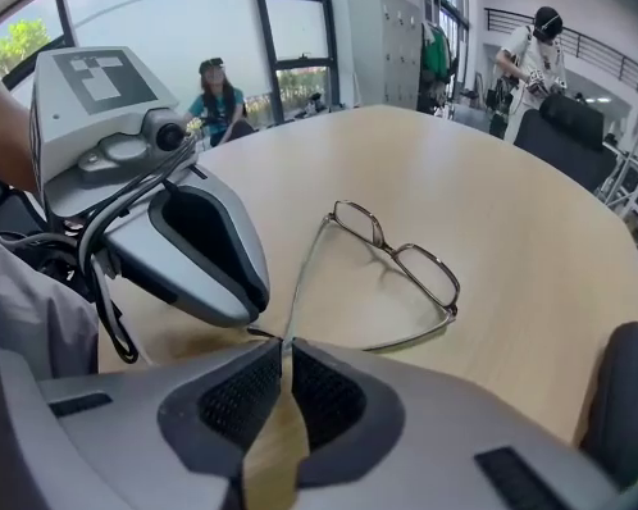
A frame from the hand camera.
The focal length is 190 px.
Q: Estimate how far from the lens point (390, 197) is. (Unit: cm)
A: 24.6cm
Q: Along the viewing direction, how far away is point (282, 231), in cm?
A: 20.9cm
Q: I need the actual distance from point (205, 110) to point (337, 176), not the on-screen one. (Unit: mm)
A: 1637mm
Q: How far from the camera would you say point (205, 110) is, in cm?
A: 115.9cm
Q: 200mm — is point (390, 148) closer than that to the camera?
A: no
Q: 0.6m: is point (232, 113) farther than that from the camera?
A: yes
